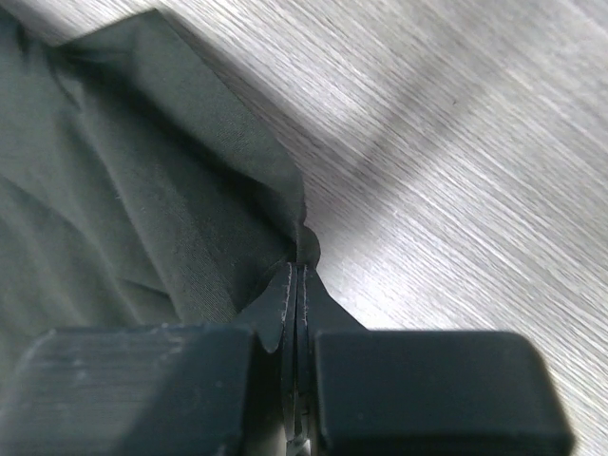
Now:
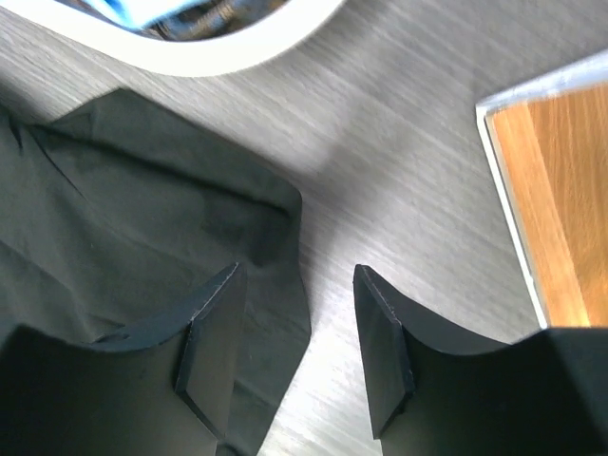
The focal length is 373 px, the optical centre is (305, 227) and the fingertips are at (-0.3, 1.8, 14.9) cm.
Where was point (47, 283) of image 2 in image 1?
[72, 235]
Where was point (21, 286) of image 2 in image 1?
[42, 237]
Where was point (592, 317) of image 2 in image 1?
out of view
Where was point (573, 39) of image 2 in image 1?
out of view
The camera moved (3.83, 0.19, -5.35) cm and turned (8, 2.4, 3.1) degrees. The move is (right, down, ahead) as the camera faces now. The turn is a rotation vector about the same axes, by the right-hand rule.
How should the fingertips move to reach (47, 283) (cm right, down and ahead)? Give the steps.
In image 1: (72, 235)
Lens distortion: small
Corrected for the turn = (72, 235) rotated by (-8, -2.4, -3.1) degrees = (48, 302)
Shift in y = 302 - 283 = 19 px
Pixels from centre = 302 - 227 = 75 px
Depth = (focal length * move down - pixels from centre * move ahead) / shift = (373 * 0.19 - 75 * (-5.35)) / 19 = (70.87 - (-401.25)) / 19 = 472.12 / 19 = 24.8 cm
Right of the camera ≈ -17.4 cm
Down from the camera ≈ 3.8 cm
From the fingertips = (right, down, depth) - fingertips = (-17.4, 3.8, 24.8) - (-0.3, 1.8, 14.9) = (-17.1, 2.0, 9.9) cm
Would the fingertips close on that exact spot? no
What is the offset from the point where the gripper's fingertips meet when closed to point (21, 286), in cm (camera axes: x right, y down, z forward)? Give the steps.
In image 1: (42, 237)
Lens distortion: small
Corrected for the turn = (42, 237) rotated by (-8, -2.4, -3.1) degrees = (16, 306)
Shift in y = 306 - 286 = 20 px
Pixels from centre = 306 - 227 = 79 px
Depth = (focal length * move down - pixels from centre * move ahead) / shift = (373 * 0.19 - 79 * (-5.35)) / 20 = (70.87 - (-422.65)) / 20 = 493.52 / 20 = 24.7 cm
Right of the camera ≈ -19.1 cm
Down from the camera ≈ 4.0 cm
From the fingertips = (right, down, depth) - fingertips = (-19.1, 4.0, 24.7) - (-0.3, 1.8, 14.9) = (-18.8, 2.2, 9.8) cm
Would the fingertips close on that exact spot? no
